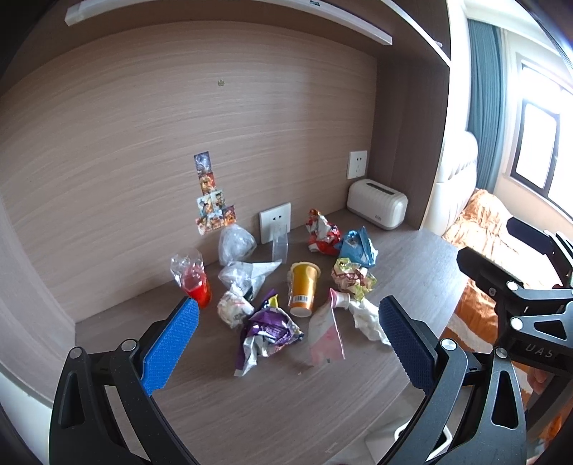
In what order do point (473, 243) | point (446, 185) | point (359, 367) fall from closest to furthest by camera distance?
point (359, 367), point (446, 185), point (473, 243)

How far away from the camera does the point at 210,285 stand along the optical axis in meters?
0.43

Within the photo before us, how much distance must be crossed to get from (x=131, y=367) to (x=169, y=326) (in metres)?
0.03

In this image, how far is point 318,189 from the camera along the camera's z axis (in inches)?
22.93

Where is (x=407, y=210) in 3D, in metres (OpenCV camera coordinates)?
(0.374, -0.091, 0.611)

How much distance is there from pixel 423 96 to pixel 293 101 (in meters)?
0.36

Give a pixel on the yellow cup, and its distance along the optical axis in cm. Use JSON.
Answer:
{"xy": [303, 288], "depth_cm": 37.6}

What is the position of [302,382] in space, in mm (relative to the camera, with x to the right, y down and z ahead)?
(23, 209, 274)

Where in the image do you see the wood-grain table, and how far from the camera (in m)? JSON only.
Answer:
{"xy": [286, 397], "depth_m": 0.254}

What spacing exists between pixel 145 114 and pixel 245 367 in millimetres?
411

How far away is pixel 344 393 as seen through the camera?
0.837 ft

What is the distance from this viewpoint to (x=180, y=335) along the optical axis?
0.09 m

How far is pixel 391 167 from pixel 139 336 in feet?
2.54

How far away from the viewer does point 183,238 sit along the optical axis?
41.1 cm

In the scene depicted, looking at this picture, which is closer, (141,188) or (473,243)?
(141,188)

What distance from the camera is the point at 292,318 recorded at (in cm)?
37.0

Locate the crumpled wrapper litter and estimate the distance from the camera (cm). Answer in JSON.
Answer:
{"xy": [266, 330], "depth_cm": 27.5}

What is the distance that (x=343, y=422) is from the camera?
0.22m

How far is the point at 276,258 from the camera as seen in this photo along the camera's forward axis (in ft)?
1.59

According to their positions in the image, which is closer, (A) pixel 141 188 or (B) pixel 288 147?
(A) pixel 141 188
